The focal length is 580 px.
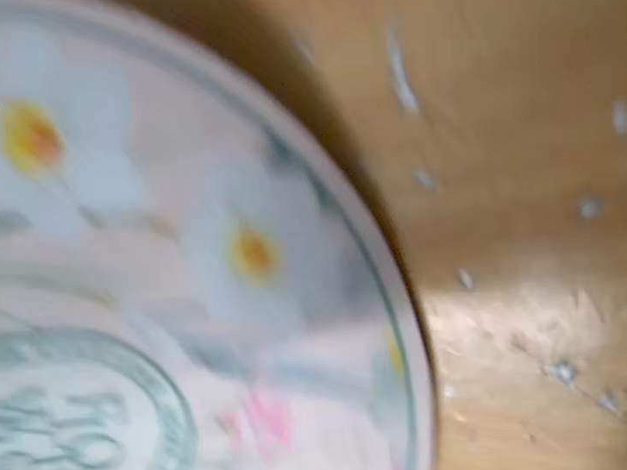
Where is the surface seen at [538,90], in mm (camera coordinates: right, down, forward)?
(37, -21, 96)

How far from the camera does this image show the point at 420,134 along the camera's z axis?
0.353 ft

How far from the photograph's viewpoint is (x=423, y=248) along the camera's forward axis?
0.374 feet

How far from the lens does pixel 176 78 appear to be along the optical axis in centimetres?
10.9

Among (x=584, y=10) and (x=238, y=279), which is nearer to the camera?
(x=584, y=10)

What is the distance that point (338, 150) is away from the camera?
0.383 feet

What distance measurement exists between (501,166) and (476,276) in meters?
0.02

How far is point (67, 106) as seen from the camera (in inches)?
4.29

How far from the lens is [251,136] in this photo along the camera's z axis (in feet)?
0.37

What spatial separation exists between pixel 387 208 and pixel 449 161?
1.5cm

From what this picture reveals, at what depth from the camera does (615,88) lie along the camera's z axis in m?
0.09

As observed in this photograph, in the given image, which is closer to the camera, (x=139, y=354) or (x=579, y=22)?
(x=579, y=22)

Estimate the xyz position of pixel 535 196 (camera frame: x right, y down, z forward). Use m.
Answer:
(0.038, -0.006, 0.101)

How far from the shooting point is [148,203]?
115 mm

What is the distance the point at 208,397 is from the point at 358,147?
0.06 meters

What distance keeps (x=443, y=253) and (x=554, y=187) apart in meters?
0.02

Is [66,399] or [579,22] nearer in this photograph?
[579,22]

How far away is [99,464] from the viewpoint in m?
0.13

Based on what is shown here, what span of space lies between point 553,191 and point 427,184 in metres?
0.02

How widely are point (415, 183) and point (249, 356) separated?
4.9cm

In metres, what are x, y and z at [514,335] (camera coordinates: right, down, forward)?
(0.039, 0.018, 0.110)
